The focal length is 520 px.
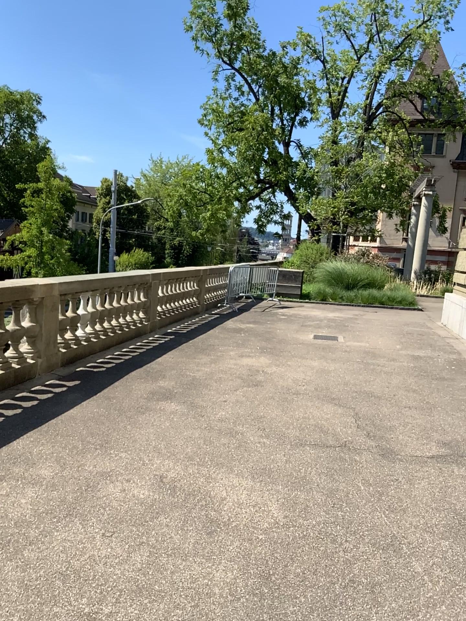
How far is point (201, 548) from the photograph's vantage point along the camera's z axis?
2.67 meters

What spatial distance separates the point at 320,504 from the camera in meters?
3.15

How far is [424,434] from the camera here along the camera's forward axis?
4.22 meters

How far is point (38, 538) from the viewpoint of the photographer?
9.02 ft

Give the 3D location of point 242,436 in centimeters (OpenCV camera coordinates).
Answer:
(9, 111, 431)

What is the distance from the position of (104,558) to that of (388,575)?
4.58 ft

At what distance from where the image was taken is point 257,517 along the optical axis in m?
3.00

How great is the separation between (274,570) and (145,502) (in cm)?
99

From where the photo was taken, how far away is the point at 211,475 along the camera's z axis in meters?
3.57

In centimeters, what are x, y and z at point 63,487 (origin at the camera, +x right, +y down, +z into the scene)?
(-106, 116, 326)

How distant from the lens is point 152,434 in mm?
4254

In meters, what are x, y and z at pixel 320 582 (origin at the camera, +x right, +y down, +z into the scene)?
(0.41, 1.31, 2.43)

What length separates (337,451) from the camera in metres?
3.93

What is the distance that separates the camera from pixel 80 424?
424cm

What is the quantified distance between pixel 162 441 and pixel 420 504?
1.96 metres
